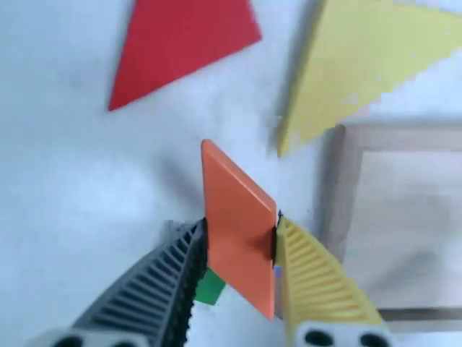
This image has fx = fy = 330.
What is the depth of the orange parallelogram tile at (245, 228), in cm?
12.2
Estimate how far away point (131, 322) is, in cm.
7.9
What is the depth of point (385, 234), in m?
0.165
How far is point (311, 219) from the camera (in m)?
0.162
